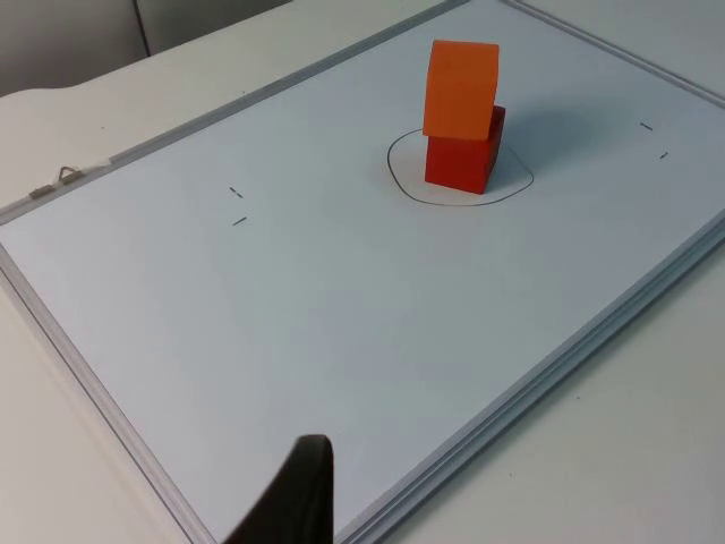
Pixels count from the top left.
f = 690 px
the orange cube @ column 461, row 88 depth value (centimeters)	49.3
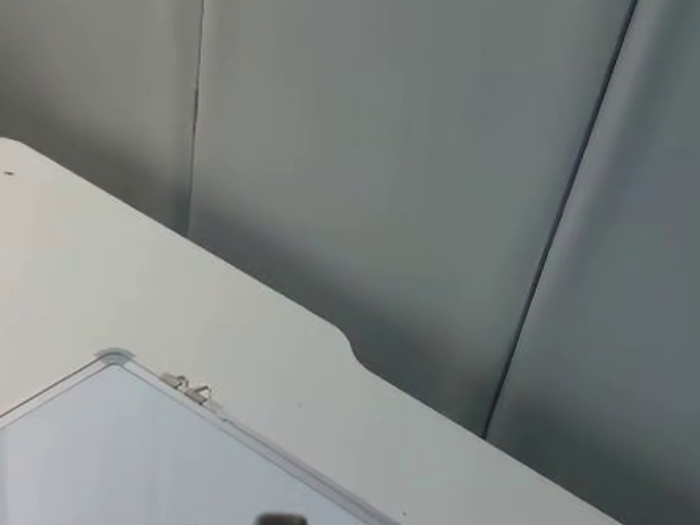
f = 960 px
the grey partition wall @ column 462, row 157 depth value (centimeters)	78.6
